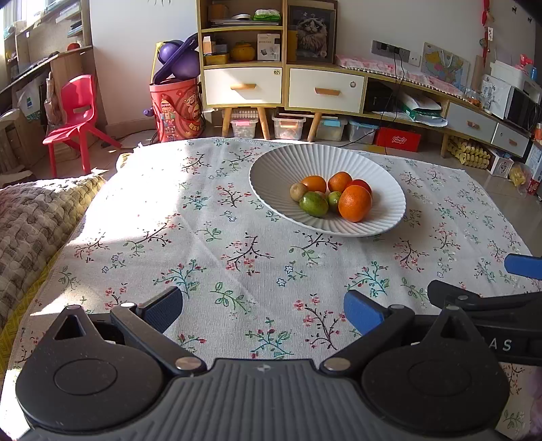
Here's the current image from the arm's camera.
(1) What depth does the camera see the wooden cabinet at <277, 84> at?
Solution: 102.1 centimetres
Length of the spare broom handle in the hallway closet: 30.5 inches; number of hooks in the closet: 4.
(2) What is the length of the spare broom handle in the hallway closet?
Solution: 30.5 inches
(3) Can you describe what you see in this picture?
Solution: Your black gripper is over a table with a floral-patterned cloth and a bowl of fruit, with a small chair and wooden furniture in the room behind it.
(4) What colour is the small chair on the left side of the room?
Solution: The small chair is red.
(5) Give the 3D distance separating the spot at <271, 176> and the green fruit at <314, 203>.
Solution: 8.5 centimetres
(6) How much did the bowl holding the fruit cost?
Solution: I can't tell the bowl's price from a photo.
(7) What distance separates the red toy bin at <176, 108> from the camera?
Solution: 108.7 centimetres
